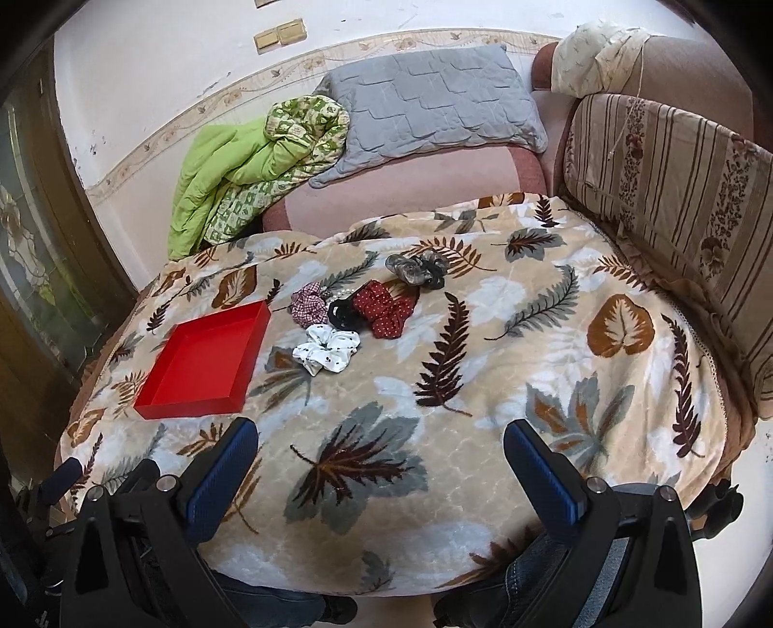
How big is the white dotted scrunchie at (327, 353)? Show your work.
True size ≈ 7.1 cm
Edge pixels: (310, 373), (337, 330)
Size in pixels = √((337 - 310)² + (373 - 330)²) = 51 px
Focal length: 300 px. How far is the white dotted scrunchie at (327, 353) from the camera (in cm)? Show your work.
Distance from the camera = focal length × true size / size in pixels = 300 × 7.1 / 51 = 41.8 cm
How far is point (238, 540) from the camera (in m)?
0.245
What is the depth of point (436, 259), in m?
0.488
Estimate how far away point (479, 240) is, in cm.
58.4
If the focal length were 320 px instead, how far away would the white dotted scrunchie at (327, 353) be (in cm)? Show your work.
Distance from the camera = focal length × true size / size in pixels = 320 × 7.1 / 51 = 44.5 cm
